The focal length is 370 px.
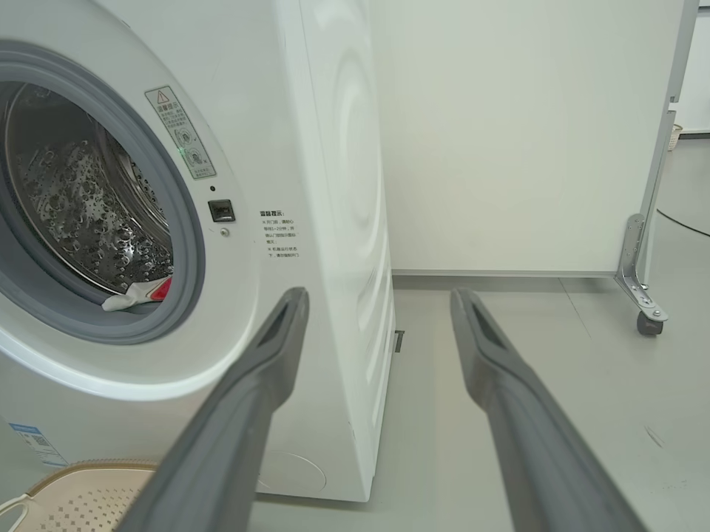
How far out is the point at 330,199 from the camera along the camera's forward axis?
1.167ft

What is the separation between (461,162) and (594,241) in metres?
0.384

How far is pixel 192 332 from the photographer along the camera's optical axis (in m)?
0.421

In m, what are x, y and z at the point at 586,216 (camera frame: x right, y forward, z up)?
(0.538, 0.845, 0.118)

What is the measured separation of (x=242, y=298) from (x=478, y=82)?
2.209 feet

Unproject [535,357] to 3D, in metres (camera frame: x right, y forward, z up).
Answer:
(0.390, 0.772, -0.196)

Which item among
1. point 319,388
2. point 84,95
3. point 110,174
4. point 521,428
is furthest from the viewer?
point 110,174

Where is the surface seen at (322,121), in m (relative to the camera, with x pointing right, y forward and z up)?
(-0.030, 0.335, 0.130)

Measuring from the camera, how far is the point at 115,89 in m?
0.311

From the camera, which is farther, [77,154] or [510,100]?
[510,100]

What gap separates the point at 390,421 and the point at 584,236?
0.641 m

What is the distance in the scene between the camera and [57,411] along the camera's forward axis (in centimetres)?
50.9

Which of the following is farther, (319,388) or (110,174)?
(110,174)

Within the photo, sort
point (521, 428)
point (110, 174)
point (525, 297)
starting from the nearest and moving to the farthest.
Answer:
1. point (521, 428)
2. point (110, 174)
3. point (525, 297)

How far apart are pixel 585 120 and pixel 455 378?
599mm

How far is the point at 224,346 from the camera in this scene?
419 millimetres

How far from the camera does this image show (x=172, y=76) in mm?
299

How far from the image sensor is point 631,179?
2.596ft

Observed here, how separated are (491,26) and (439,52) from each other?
10.4 centimetres

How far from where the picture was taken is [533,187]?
837 millimetres

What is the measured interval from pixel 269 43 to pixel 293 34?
0.022m

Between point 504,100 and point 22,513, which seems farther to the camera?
point 504,100

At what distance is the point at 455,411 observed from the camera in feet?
2.178
